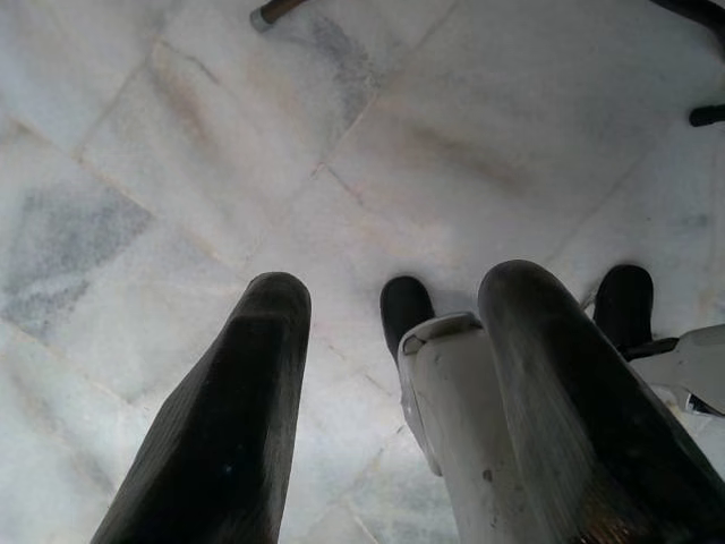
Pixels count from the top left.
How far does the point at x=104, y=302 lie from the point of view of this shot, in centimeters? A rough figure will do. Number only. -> 64
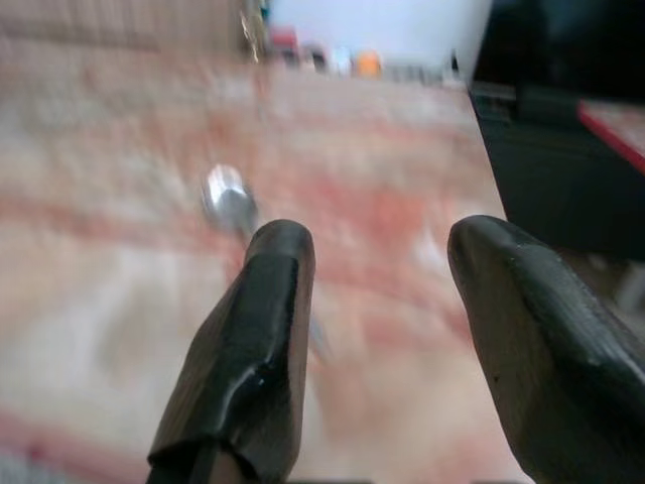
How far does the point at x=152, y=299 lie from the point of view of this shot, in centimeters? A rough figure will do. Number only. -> 23
